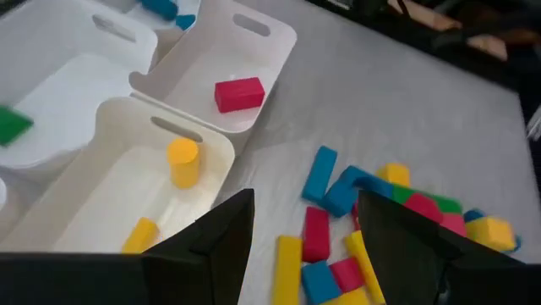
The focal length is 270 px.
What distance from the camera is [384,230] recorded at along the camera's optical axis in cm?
8.1

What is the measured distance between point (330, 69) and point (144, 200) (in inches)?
13.96

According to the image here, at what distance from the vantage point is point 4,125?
288 millimetres

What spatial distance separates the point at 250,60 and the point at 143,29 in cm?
16.3

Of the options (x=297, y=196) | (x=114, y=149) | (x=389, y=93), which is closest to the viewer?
(x=114, y=149)

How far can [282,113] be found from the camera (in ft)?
1.31

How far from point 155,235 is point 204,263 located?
0.25 m

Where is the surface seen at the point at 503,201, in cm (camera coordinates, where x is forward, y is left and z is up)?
(41.0, -34.9, -6.9)

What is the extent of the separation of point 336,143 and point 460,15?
0.69 m

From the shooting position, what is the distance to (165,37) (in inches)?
12.63

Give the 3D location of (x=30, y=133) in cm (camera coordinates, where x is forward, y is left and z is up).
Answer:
(30.4, 27.3, 2.5)

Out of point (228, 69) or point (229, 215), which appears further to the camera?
point (228, 69)

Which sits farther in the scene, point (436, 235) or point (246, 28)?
point (246, 28)

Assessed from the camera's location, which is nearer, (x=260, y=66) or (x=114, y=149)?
(x=114, y=149)

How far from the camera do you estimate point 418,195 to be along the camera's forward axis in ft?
1.03

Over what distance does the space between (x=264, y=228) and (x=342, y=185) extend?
0.11 metres

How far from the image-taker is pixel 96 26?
333 millimetres

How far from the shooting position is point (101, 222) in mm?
278

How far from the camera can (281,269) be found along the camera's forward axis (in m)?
0.28

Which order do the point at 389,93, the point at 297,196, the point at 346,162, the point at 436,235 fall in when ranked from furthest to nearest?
1. the point at 389,93
2. the point at 346,162
3. the point at 297,196
4. the point at 436,235

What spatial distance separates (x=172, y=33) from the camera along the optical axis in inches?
13.00

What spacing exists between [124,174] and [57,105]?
125mm

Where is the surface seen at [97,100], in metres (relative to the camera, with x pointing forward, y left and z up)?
(0.343, 0.221, 0.069)
